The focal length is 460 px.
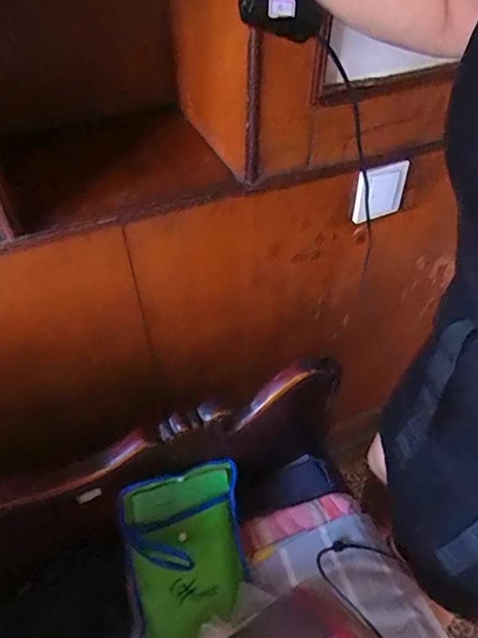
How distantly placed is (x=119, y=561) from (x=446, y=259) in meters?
0.825

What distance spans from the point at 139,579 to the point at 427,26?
0.741m

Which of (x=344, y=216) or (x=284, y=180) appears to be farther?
(x=344, y=216)

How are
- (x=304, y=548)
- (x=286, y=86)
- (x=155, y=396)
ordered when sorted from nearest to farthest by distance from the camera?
1. (x=286, y=86)
2. (x=304, y=548)
3. (x=155, y=396)

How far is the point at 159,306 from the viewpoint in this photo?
70.4 centimetres

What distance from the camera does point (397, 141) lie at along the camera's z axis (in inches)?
26.73

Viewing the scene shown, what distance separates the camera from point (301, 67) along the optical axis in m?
0.536

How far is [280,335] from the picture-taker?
869mm

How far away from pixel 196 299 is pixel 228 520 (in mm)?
330

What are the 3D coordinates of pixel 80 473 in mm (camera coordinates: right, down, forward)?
(-193, 189, 566)

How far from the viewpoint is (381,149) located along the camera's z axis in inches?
26.59

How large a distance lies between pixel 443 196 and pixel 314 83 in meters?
0.360

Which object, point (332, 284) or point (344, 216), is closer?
point (344, 216)

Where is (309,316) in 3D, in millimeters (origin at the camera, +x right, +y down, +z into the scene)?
(134, -4, 879)

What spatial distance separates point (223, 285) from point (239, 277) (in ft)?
0.099

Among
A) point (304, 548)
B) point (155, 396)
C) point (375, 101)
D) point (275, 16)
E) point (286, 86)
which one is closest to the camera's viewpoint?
point (275, 16)

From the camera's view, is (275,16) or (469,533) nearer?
(275,16)

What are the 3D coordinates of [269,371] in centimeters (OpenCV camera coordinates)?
(6.0, 10.4, 91.3)

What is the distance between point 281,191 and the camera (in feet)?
2.150

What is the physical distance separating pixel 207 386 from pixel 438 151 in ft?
1.811

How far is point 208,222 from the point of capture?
0.632 metres

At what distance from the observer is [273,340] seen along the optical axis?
2.864ft

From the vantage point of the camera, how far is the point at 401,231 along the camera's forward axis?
0.854 m
